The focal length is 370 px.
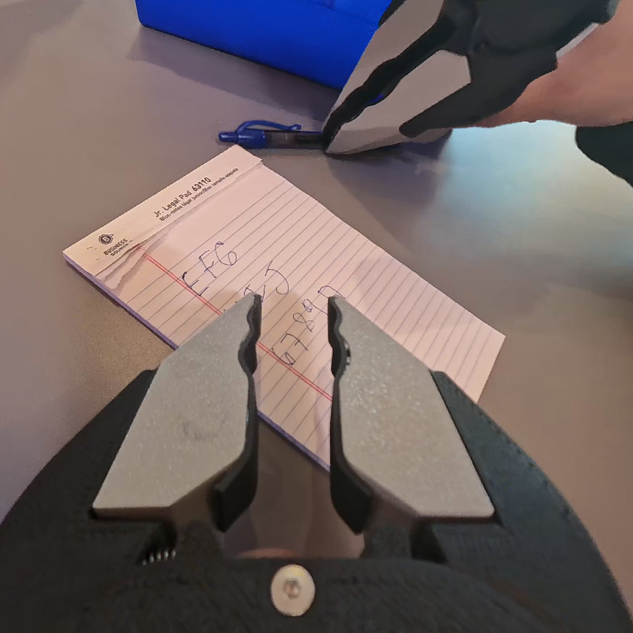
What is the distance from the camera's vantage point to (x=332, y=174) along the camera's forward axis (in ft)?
0.844

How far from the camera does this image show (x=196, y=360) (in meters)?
0.095

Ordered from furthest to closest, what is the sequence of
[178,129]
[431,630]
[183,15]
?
[183,15] → [178,129] → [431,630]

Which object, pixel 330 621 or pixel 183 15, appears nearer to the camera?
pixel 330 621

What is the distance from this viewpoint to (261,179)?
23.4 cm

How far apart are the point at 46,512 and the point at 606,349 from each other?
0.295m

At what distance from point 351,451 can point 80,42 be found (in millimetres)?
329

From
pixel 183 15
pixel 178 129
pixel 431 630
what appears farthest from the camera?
pixel 183 15

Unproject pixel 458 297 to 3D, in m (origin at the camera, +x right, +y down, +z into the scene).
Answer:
(0.085, -0.011, 0.232)

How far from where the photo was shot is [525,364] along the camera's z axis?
22.1cm

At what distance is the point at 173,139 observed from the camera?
0.232m

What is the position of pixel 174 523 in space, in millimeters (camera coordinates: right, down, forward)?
(-24, 35, 60)

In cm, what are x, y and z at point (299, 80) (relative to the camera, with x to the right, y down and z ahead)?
(-1.6, -18.8, 30.4)

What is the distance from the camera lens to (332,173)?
258 millimetres

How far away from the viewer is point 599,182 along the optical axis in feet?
1.158

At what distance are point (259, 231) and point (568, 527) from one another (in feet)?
0.615

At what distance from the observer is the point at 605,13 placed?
156 millimetres

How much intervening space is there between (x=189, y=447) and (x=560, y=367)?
0.229m

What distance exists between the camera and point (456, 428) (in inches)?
3.13

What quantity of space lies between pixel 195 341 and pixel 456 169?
273mm

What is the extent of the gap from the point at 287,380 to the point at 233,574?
0.402 feet

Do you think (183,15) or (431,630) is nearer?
(431,630)
